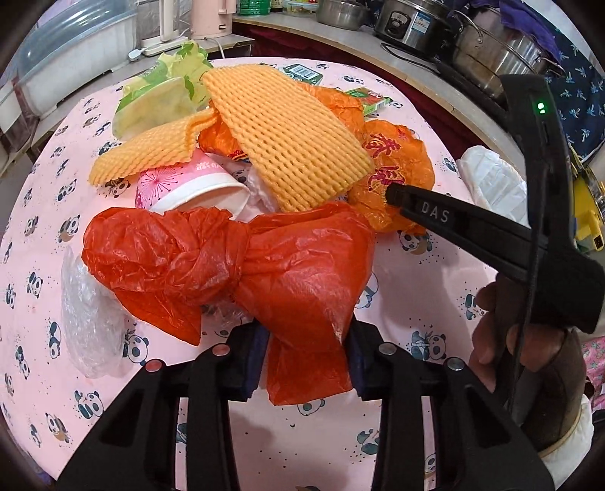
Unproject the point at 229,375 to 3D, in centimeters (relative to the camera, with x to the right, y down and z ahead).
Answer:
(-2.5, 4.4, 6.7)

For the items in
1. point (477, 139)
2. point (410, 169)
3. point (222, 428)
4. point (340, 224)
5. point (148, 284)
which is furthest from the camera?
point (477, 139)

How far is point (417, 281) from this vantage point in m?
0.171

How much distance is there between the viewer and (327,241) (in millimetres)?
99

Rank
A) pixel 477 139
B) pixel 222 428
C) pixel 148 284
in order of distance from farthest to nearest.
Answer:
1. pixel 477 139
2. pixel 148 284
3. pixel 222 428

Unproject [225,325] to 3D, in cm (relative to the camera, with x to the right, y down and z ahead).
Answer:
(-4.8, 5.0, 13.3)

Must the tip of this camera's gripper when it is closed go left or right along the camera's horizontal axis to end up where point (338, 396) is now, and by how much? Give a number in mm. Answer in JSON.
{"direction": "right", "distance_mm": 22}

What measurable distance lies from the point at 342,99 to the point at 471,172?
8.21 inches

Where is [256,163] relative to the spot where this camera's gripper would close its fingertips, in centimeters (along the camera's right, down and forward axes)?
(-2.9, -8.6, 0.7)

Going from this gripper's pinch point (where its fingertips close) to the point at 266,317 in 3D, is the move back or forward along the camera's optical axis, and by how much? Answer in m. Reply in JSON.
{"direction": "back", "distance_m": 0.039}

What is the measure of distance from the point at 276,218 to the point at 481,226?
0.302 ft

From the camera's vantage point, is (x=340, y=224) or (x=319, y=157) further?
(x=319, y=157)

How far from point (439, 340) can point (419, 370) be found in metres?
0.117

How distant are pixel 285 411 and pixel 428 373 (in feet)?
0.308

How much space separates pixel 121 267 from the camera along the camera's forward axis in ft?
0.261

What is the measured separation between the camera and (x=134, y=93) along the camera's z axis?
12.6cm

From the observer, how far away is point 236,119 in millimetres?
129

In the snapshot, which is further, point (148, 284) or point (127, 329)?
point (127, 329)

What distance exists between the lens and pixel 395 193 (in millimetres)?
121

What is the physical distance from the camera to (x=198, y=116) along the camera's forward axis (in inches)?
4.80

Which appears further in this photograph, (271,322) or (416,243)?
(416,243)

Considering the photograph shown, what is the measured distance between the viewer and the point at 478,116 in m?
0.352

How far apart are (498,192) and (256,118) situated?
360mm

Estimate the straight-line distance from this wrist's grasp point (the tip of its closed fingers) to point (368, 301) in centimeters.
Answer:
5.5

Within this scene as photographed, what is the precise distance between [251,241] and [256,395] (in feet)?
0.310

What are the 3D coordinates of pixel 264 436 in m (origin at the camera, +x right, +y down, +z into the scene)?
(-0.024, 0.117, 0.105)

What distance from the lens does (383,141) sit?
0.190m
